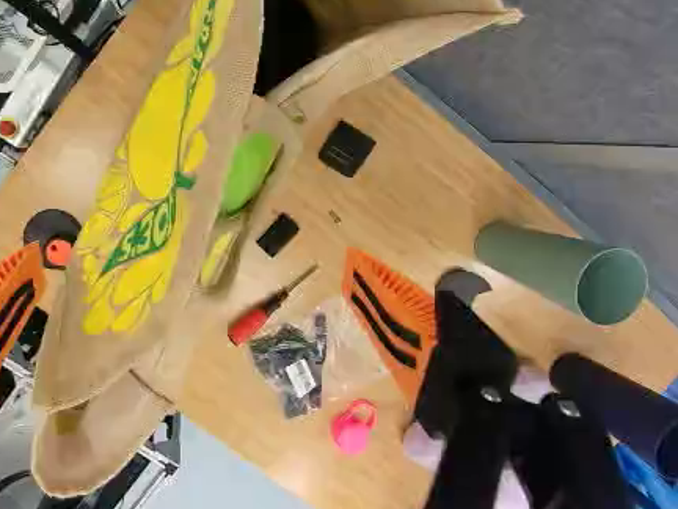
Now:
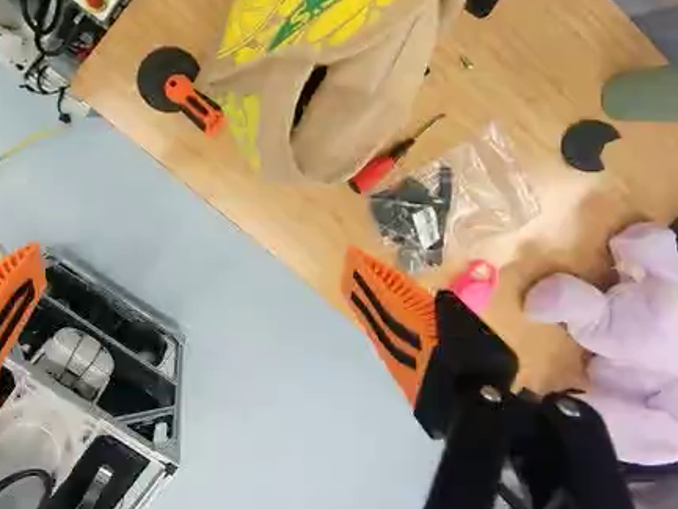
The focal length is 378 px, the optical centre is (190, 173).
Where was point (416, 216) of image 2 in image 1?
[289, 368]
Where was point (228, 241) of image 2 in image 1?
hidden
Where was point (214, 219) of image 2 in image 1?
hidden
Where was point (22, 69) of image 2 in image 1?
out of view
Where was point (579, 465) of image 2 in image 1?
on the gripper
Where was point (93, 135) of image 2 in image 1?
hidden
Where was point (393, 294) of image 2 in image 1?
on the gripper
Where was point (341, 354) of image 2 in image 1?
hidden
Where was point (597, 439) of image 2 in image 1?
on the gripper
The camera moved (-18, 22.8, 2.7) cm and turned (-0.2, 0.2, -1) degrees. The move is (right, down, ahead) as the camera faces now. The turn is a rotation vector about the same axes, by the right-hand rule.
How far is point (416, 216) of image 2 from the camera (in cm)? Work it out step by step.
In image 1: (289, 368)
Lens distortion: small
With the camera's turn undone = (289, 368) rotated by (0.2, -0.2, 1) degrees = (284, 368)
Shift in y = 368 - 216 = 152 px
Pixels from centre = 368 - 173 = 195 px
Depth = (focal length · move down - pixels from centre · move ahead) / shift = (378 · 22.8 - 195 · 2.7) / 152 = (8618.4 - 526.5) / 152 = 8091.9 / 152 = 53.2 cm
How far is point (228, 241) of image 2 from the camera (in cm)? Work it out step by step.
In image 1: hidden, so can't triangulate
Depth by eye ≈ 123.7 cm
